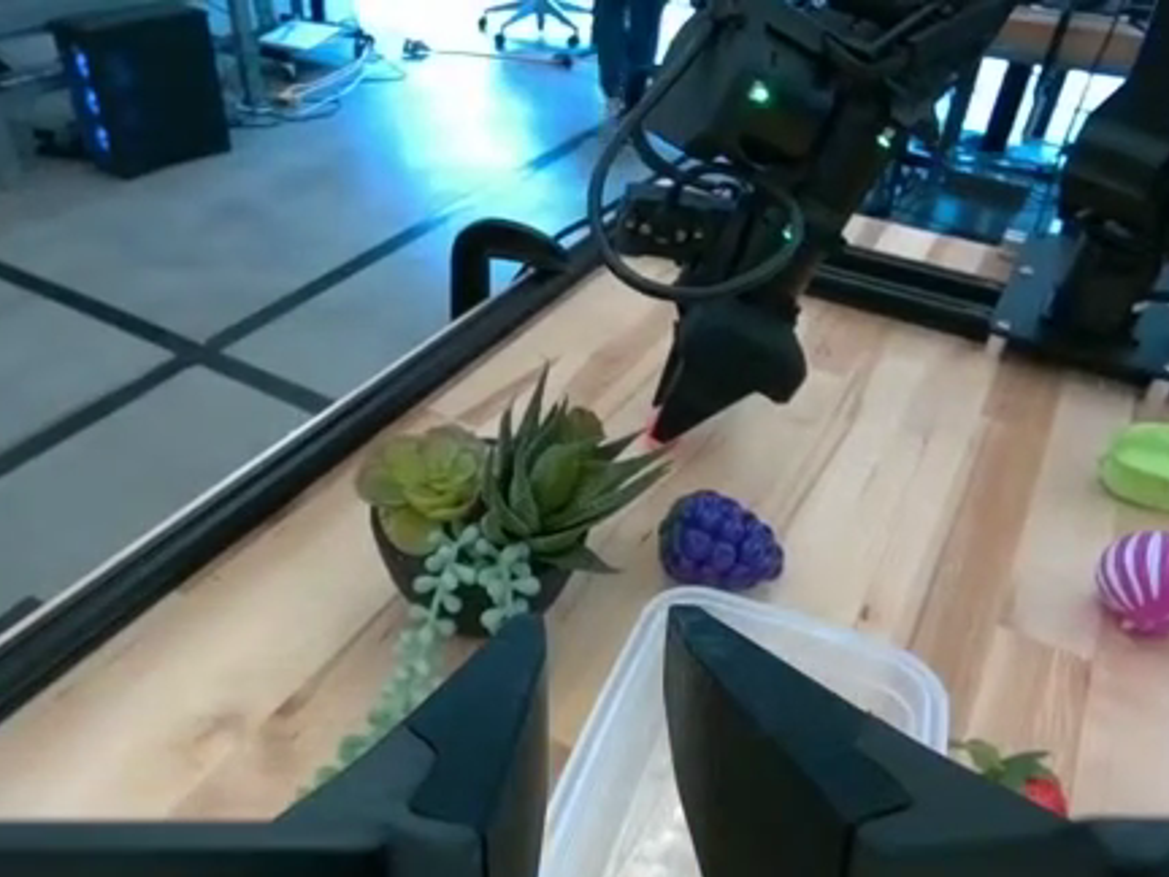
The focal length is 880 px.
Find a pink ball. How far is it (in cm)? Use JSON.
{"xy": [1164, 583], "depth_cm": 40.8}
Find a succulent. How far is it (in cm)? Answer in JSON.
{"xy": [418, 477], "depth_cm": 39.2}
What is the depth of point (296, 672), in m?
0.404
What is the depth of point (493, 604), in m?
0.374
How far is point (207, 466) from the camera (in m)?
1.831
